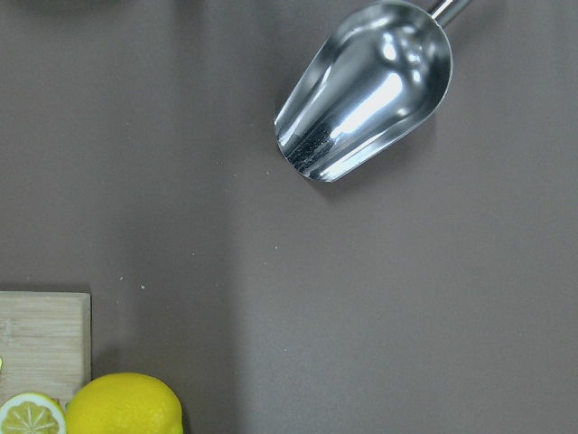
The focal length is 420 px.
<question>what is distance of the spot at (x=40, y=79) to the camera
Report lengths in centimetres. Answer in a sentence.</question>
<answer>It's about 35.7 cm away.</answer>
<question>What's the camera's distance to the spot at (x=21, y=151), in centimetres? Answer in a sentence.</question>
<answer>The camera is 35.8 cm from the spot at (x=21, y=151).</answer>
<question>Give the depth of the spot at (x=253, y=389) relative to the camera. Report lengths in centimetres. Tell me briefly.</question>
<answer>About 35.7 cm from the camera.</answer>
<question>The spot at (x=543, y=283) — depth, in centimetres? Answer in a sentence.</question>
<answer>The depth is 35.3 cm.</answer>
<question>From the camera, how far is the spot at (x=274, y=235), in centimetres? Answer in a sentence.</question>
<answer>I'd estimate 35.5 cm.</answer>
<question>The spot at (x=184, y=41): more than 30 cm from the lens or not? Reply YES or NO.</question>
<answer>YES</answer>
